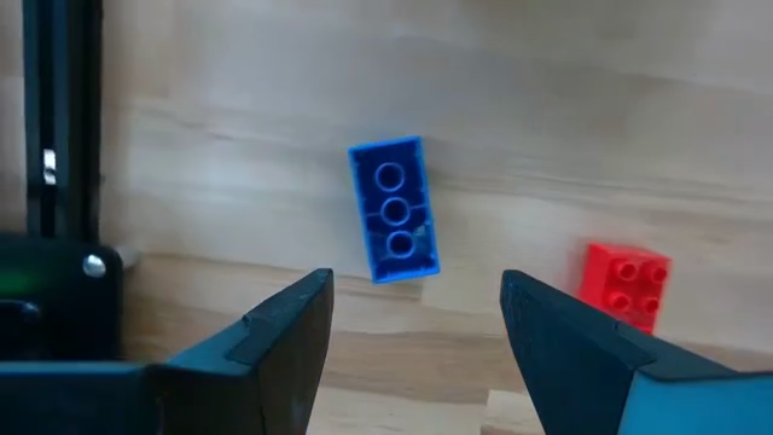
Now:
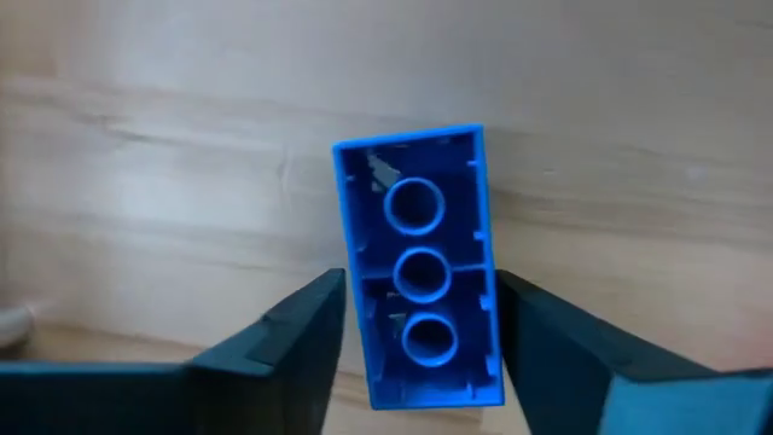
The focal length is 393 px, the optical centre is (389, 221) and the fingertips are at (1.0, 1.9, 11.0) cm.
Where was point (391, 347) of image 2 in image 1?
[381, 250]
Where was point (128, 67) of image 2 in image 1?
[219, 95]
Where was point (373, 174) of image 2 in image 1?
[369, 162]
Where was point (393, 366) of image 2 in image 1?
[382, 261]
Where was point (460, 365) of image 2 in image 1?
[417, 257]
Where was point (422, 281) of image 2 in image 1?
[396, 215]
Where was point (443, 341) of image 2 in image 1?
[407, 244]
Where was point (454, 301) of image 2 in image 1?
[412, 223]
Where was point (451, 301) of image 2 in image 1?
[410, 223]
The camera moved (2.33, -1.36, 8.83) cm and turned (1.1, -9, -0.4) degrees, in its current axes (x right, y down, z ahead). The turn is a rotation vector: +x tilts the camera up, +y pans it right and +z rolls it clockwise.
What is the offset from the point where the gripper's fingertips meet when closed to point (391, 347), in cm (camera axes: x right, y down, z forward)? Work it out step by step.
In image 1: (381, 250)
Lens distortion: small
With the camera's turn undone = (381, 250) rotated by (-1.1, 9, 0.4) degrees = (443, 258)
Disparity in y = 258 − 347 = -89 px
Pixels from centre = 258 − 221 = 37 px
Depth = (focal length × move down − pixels from centre × move ahead) / disparity = (393 × (-1.36) − 37 × 8.83) / (-89) = (-534.48 − 326.71) / (-89) = -861.19 / (-89) = 9.7 cm
Right of the camera = (x − centre x) × depth / focal length = (391 − 389) × 9.7 / 393 = 0.0 cm
Down from the camera = (y − centre y) × depth / focal length = (347 − 221) × 9.7 / 393 = 3.1 cm
From the fingertips = (right, down, depth) − fingertips = (0.0, 3.1, 9.7) − (1.0, 1.9, 11.0) = (-1.0, 1.2, -1.3) cm
Between the fingers? yes
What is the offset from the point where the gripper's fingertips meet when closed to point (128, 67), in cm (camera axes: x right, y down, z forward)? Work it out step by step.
In image 1: (219, 95)
Lens distortion: small
With the camera's turn undone = (219, 95) rotated by (-1.1, 9, 0.4) degrees = (290, 109)
Disparity in x = 290 − 128 = 162 px
Pixels from centre = 290 − 389 = -99 px
Depth = (focal length × move right − pixels from centre × move ahead) / disparity = (393 × 2.33 − (-99) × 8.83) / 162 = (915.69 − (-874.17)) / 162 = 1789.86 / 162 = 11.0 cm
Right of the camera = (x − centre x) × depth / focal length = (128 − 389) × 11.0 / 393 = -7.3 cm
Down from the camera = (y − centre y) × depth / focal length = (67 − 221) × 11.0 / 393 = -4.3 cm
From the fingertips = (right, down, depth) − fingertips = (-7.3, -4.3, 11.0) − (1.0, 1.9, 11.0) = (-8.3, -6.2, 0.0) cm
Between the fingers? no
